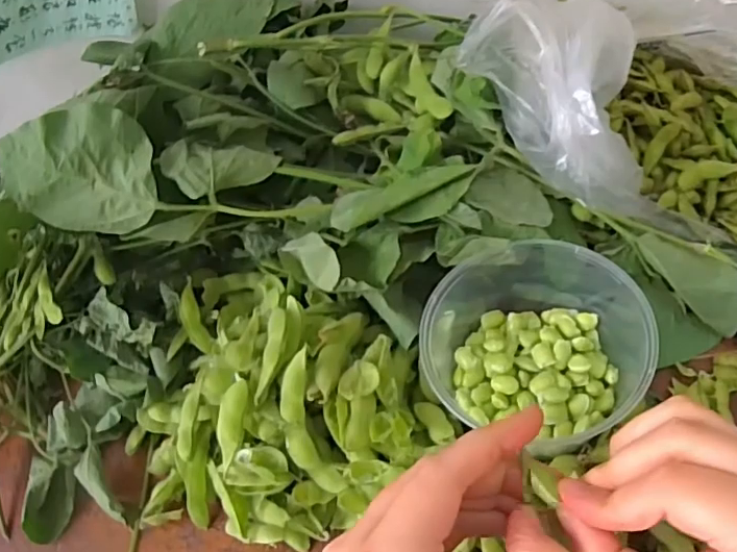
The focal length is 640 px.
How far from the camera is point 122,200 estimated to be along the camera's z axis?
34.9 centimetres

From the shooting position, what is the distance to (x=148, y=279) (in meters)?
0.409

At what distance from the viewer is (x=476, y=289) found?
0.391 m

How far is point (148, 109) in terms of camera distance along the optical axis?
35.9 centimetres

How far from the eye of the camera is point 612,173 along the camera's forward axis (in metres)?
0.325

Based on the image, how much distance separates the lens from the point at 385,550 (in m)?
0.185

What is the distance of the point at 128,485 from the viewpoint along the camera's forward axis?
366 millimetres

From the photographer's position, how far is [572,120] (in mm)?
305

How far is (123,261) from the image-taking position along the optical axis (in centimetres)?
44.4
